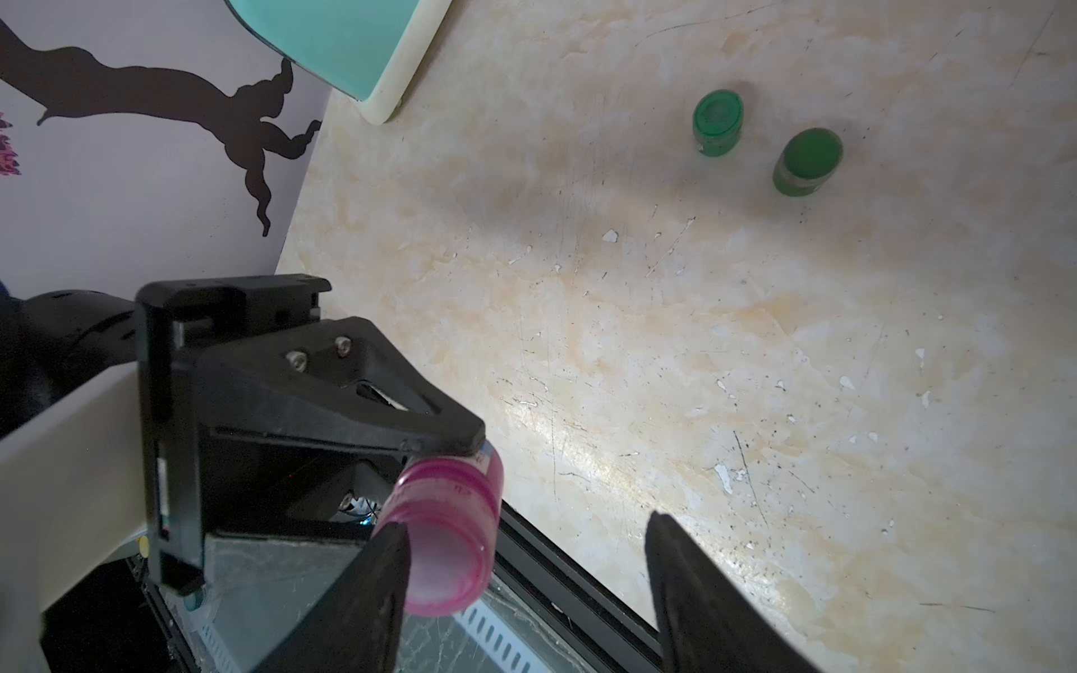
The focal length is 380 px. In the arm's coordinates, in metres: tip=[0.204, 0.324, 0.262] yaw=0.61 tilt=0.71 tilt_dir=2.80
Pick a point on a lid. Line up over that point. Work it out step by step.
Lid: pixel (449, 542)
Spot straight below the gripper: (658, 416)
Error right in the image ≈ -0.020 m
Error up in the image ≈ -0.002 m
Image right, in the arm's axes = (cos(yaw), sin(yaw)) = (cos(0.61), sin(0.61)) = (0.820, 0.573)
Image up, in the arm's axes = (-sin(yaw), cos(yaw)) = (-0.573, 0.820)
Move = error right * image right + error up * image up = -0.020 * (0.820, 0.573) + (-0.002) * (-0.573, 0.820) = (-0.015, -0.013) m
New position = tip + move = (0.204, 0.324) + (-0.015, -0.013) = (0.189, 0.311) m
Distance to move = sqrt((-0.015)^2 + (-0.013)^2) = 0.01985 m
Lined up before moving (within 0.02 m)? 0.01985 < 0.02, so yes
